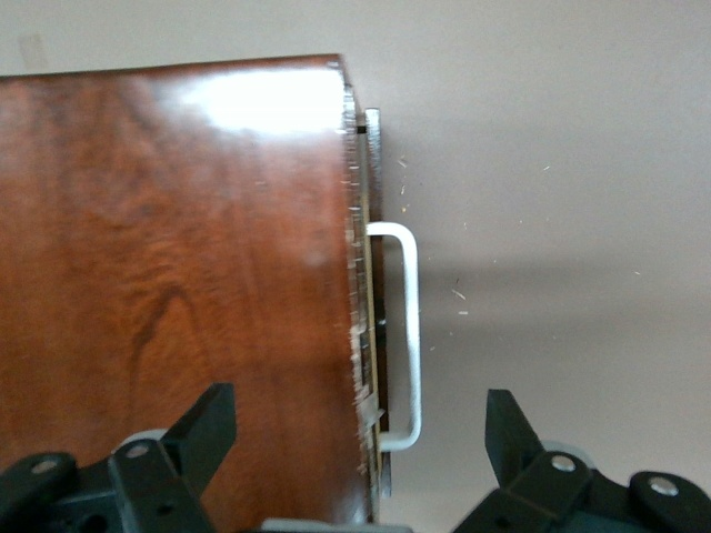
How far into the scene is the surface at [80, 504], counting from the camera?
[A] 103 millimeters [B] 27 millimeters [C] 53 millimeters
[A] 103 millimeters
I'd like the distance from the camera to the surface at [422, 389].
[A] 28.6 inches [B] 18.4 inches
[B] 18.4 inches
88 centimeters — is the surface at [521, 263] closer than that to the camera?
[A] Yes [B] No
[A] Yes
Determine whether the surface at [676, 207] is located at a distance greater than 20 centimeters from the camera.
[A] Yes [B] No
[A] Yes
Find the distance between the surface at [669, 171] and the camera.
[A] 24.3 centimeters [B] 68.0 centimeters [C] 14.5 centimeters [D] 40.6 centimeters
[D] 40.6 centimeters
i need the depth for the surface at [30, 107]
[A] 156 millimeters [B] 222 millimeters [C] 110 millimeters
[B] 222 millimeters
